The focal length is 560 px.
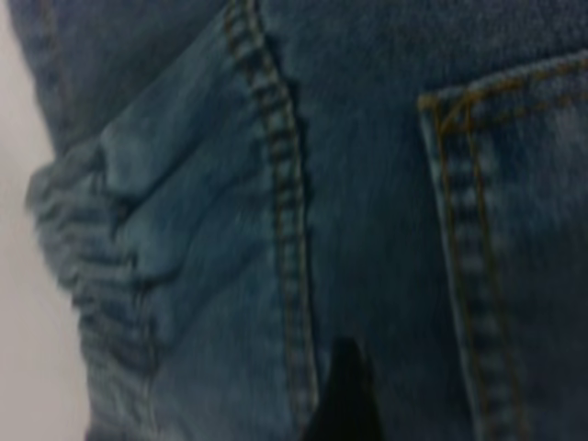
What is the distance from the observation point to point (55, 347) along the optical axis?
280 mm

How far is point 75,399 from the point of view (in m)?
0.29

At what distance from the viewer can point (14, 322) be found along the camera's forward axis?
0.28 m

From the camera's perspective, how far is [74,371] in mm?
282

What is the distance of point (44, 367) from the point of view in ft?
0.94

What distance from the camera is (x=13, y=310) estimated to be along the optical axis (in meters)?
0.28
